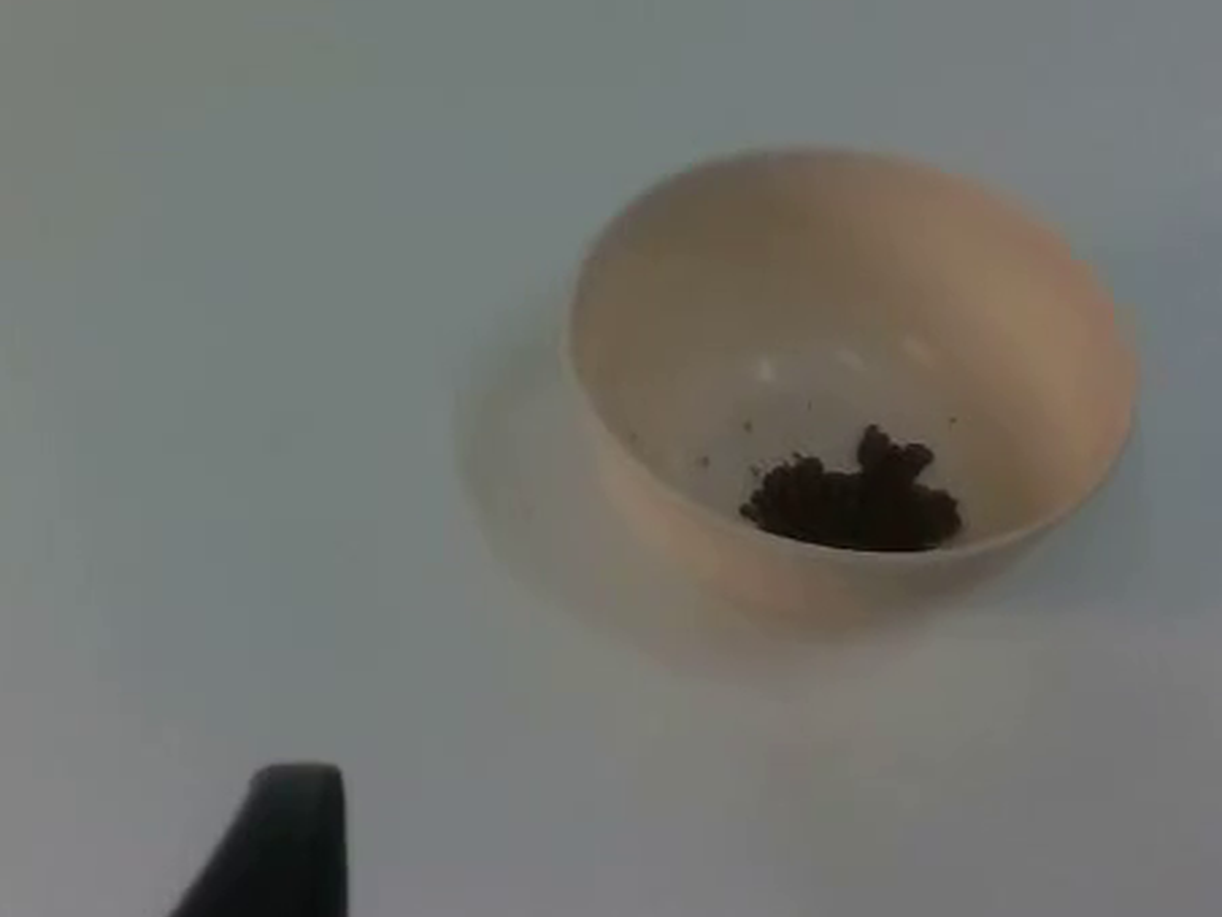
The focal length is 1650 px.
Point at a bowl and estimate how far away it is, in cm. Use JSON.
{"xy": [785, 301], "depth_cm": 50.4}
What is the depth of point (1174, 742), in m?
0.435
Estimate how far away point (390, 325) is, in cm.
53.4
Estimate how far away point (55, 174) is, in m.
0.584
